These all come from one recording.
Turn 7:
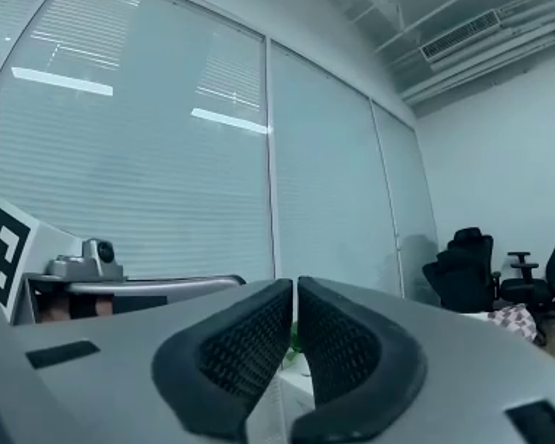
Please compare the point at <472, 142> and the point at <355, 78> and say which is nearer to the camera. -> The point at <355, 78>.
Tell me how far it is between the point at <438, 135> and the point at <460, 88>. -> 0.72 m.
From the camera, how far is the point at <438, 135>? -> 2.27 m.
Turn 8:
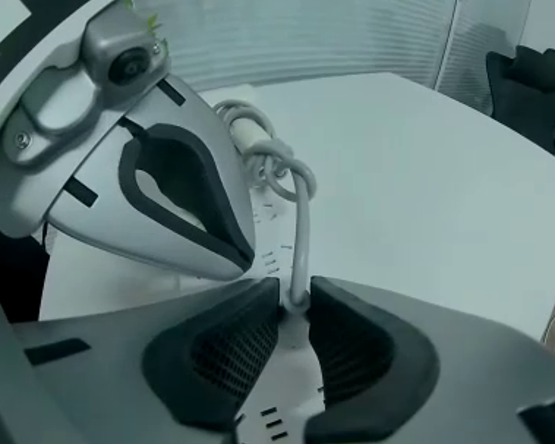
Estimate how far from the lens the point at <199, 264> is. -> 0.11 m.
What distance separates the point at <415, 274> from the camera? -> 0.17 m.
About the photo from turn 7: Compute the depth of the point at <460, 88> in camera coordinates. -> 1.94 m.
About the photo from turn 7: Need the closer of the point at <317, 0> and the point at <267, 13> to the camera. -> The point at <267, 13>.
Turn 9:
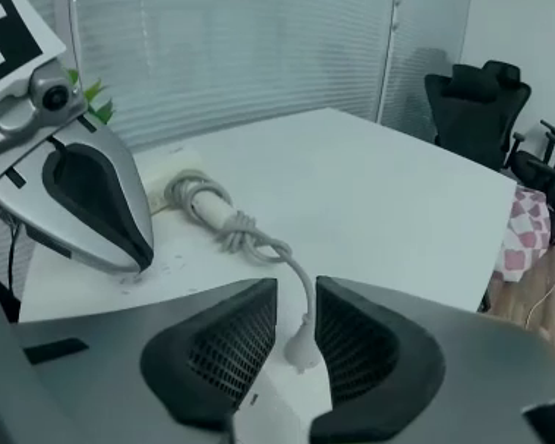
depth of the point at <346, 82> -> 0.71 m.
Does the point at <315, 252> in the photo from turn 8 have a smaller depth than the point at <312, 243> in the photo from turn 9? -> Yes.
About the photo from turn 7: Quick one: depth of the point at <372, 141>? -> 1.62 m.
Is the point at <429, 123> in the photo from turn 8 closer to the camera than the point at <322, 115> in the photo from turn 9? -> Yes.
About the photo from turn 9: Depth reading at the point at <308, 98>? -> 0.67 m.
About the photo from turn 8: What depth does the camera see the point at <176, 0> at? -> 0.29 m.
